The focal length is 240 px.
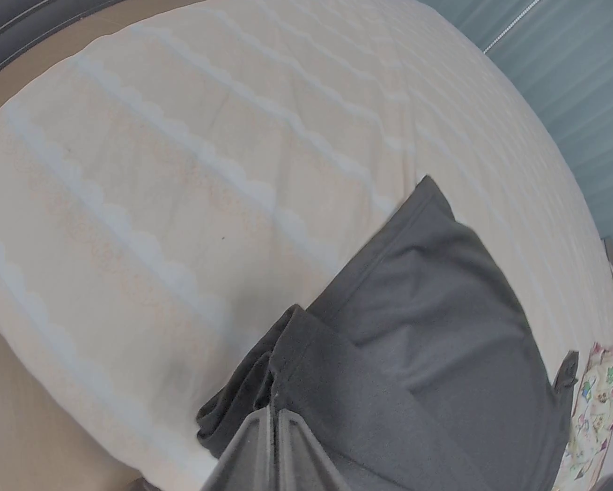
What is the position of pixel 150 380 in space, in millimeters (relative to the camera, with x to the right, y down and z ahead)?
(-85, 72, 103)

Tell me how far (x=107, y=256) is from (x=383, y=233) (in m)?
0.189

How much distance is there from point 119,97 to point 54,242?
13.0 centimetres

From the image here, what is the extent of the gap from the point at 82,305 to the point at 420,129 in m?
0.355

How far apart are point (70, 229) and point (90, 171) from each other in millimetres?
44

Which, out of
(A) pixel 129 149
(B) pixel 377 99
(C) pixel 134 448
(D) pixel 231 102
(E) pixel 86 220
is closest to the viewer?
(C) pixel 134 448

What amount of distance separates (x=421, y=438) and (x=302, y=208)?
0.629 feet

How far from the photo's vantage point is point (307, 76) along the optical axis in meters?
0.238

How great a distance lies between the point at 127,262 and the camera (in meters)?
0.120

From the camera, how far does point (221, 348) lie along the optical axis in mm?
123

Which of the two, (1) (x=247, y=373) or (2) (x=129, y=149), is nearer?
(1) (x=247, y=373)

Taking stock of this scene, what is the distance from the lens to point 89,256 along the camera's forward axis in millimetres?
112

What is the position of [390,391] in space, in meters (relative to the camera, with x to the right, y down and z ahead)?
(0.059, 0.095, 0.143)

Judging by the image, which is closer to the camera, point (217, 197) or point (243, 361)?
point (243, 361)

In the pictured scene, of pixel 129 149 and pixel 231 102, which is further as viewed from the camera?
pixel 231 102

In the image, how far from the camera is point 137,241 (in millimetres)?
126

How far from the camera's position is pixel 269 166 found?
0.580 feet

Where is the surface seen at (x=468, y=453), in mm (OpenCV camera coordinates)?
(159, 179, 153)

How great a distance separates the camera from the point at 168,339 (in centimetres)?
11.4

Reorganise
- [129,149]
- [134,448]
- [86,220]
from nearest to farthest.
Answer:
[134,448] < [86,220] < [129,149]

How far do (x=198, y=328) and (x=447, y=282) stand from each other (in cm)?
19.4

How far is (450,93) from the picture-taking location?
0.361 metres

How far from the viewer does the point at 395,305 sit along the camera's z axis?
16.8cm
